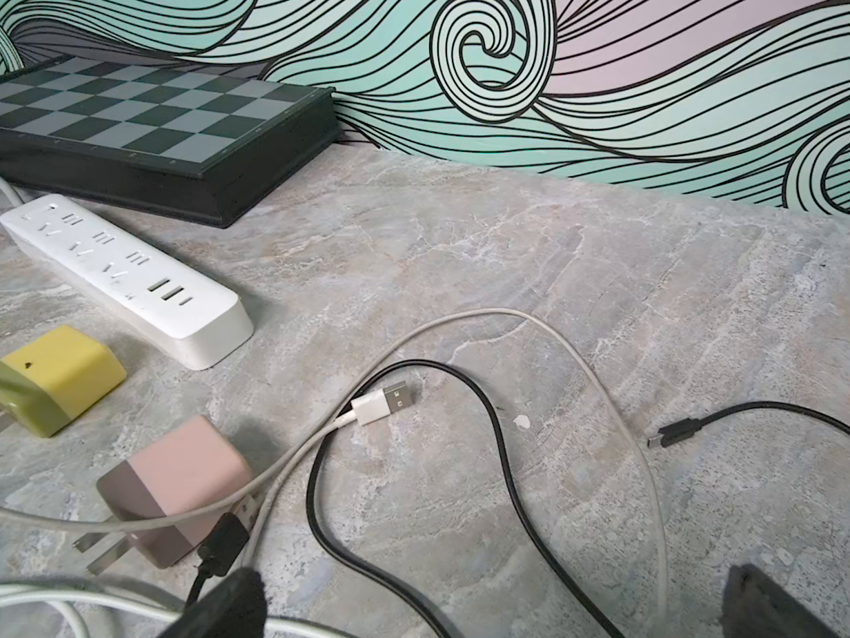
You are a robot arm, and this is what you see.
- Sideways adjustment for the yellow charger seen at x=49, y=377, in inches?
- 8.6 in left to line up with the yellow charger seen at x=49, y=377.
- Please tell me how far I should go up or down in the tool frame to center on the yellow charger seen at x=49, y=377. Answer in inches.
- In the end effector's frame, the vertical correction needed to align with the yellow charger seen at x=49, y=377 is 1.4 in down.
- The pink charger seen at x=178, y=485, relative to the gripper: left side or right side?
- Looks like left.
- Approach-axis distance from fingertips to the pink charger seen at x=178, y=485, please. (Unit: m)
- Still 0.079 m.
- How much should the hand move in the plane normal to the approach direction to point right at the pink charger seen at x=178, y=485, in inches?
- To line the gripper up with the pink charger seen at x=178, y=485 in its own frame, it should move 5.0 in left and 2.0 in down.
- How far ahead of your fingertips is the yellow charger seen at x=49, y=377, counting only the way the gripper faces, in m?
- Still 0.132 m.
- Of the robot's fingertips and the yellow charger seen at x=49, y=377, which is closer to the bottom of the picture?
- The robot's fingertips are closer to the bottom edge than the yellow charger seen at x=49, y=377.
